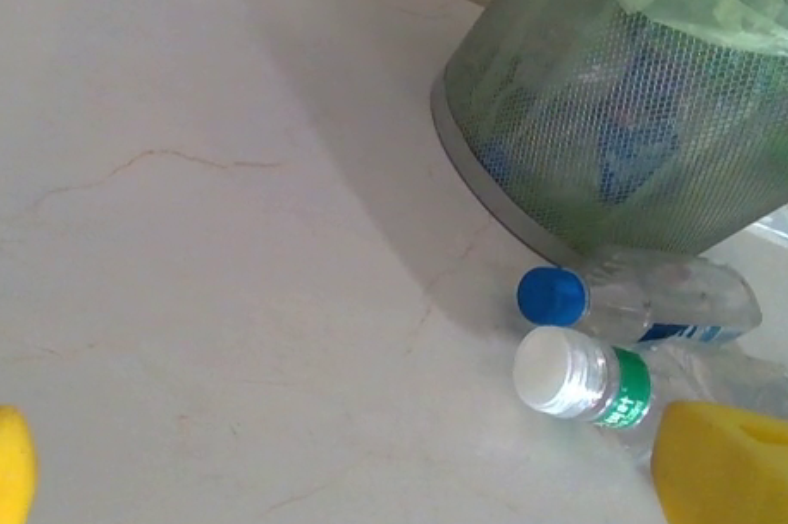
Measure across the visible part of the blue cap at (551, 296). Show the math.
Real span: about 3.5 cm
Endpoints: (517, 296), (587, 296)
Apparent span = 587 - 517 = 70 px
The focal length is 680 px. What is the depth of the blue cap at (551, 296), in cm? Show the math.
Depth = focal length * real span / apparent span = 680 * 3.5 / 70 = 34.0 cm
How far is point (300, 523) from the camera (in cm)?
24.2
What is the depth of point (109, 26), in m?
0.362
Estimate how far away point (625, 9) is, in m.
0.315
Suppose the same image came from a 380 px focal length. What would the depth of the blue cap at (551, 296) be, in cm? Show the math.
Depth = focal length * real span / apparent span = 380 * 3.5 / 70 = 19.0 cm
